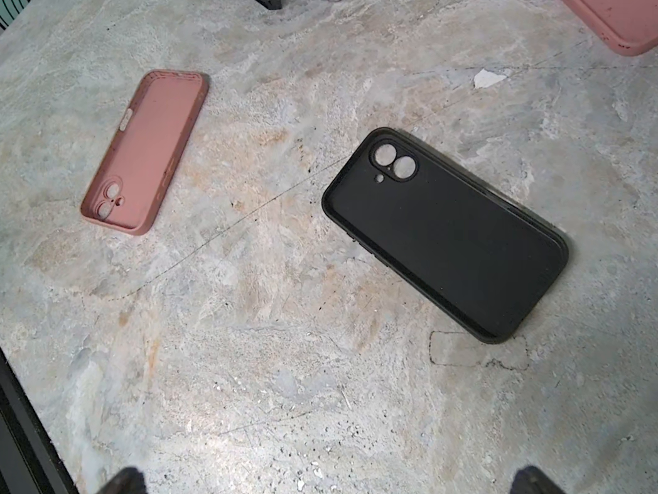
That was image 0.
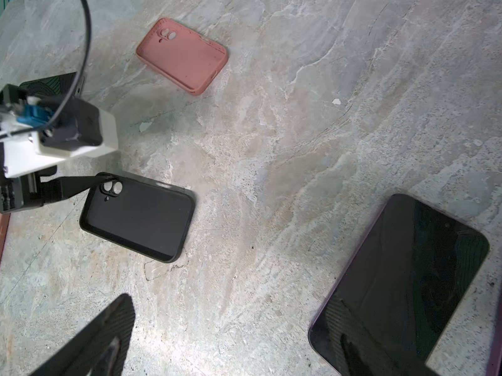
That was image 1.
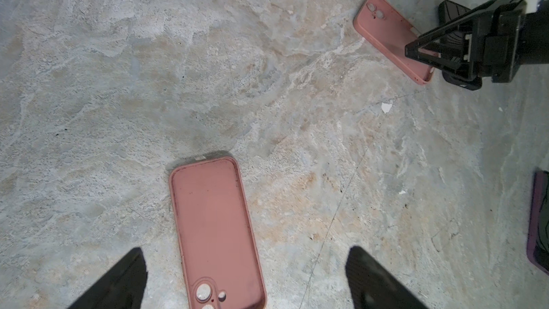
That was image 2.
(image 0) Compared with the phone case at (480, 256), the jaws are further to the left in the image.
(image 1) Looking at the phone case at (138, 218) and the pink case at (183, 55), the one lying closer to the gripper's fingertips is the phone case.
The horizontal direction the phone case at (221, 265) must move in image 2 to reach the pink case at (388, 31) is right.
